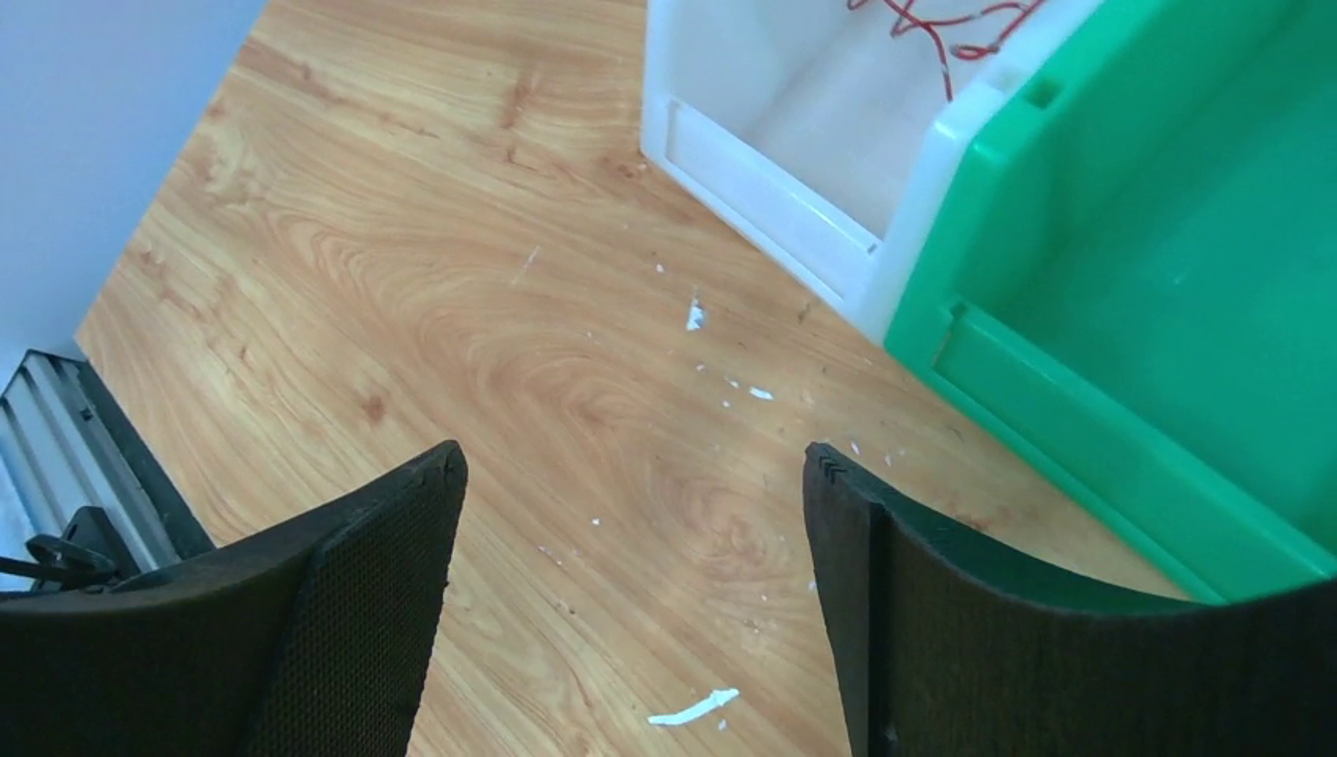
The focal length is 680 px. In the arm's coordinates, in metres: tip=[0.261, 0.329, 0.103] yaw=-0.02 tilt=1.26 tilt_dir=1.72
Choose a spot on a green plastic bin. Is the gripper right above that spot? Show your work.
Green plastic bin: pixel (1117, 322)
Where the gripper would land: (770, 517)
Offset right in the image ≈ 0.107 m
Offset up in the image ≈ 0.047 m
Image right, in the arm's axes = (cos(yaw), sin(yaw)) = (cos(-0.02), sin(-0.02)) = (1.000, -0.020)
Image up, in the arm's axes = (-sin(yaw), cos(yaw)) = (0.020, 1.000)
Move = offset right · image right + offset up · image up = 0.107 · (1.000, -0.020) + 0.047 · (0.020, 1.000) = (0.108, 0.045) m
Target = tip + move = (0.261, 0.329) + (0.108, 0.045) = (0.369, 0.374) m
Length of the move = √(0.108² + 0.045²) = 0.117 m
Lined up (within 0.02 m)? 0.117 ≥ 0.02, so no
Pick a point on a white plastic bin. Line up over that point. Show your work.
White plastic bin: pixel (804, 130)
Where the gripper would land: (770, 517)
Offset right in the image ≈ 0.023 m
Offset up in the image ≈ 0.143 m
Image right, in the arm's axes = (cos(yaw), sin(yaw)) = (cos(-0.02), sin(-0.02)) = (1.000, -0.020)
Image up, in the arm's axes = (-sin(yaw), cos(yaw)) = (0.020, 1.000)
Move = offset right · image right + offset up · image up = 0.023 · (1.000, -0.020) + 0.143 · (0.020, 1.000) = (0.026, 0.143) m
Target = tip + move = (0.261, 0.329) + (0.026, 0.143) = (0.287, 0.472) m
Length of the move = √(0.026² + 0.143²) = 0.145 m
Lined up before moving (within 0.02 m)? 0.145 ≥ 0.02, so no
